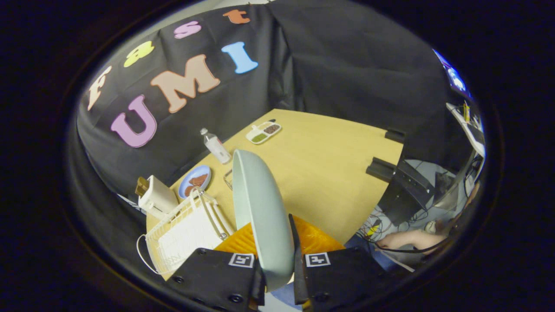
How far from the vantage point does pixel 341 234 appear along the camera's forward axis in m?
0.239

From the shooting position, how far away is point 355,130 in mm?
483

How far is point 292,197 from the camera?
374 mm

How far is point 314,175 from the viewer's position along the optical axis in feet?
1.317

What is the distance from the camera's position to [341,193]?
319mm

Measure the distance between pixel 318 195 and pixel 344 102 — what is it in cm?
83.2

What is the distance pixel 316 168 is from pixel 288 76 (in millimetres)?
892

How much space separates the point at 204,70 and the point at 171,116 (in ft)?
1.249

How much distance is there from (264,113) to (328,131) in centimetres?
55.9

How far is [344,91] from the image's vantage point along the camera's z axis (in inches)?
30.27

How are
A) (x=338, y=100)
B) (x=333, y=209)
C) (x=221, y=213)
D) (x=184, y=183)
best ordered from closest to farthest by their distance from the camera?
(x=333, y=209) < (x=221, y=213) < (x=184, y=183) < (x=338, y=100)

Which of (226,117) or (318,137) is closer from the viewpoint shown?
(318,137)

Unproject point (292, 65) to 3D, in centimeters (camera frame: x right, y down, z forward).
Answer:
(8.7, -85.8, 85.4)

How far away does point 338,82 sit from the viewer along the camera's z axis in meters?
0.746

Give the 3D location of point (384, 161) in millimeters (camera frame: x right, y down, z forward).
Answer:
(268, 0, 295)

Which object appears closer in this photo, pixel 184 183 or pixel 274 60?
pixel 184 183

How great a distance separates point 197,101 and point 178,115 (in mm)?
154

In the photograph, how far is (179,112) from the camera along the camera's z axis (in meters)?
0.645

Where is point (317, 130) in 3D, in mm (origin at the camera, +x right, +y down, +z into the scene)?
(158, -155, 583)

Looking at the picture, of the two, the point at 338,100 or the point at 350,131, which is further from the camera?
the point at 338,100

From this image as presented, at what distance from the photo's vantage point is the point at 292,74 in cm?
89.4

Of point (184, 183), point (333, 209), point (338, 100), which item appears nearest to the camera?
point (333, 209)

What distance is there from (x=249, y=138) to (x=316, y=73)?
2.425 feet
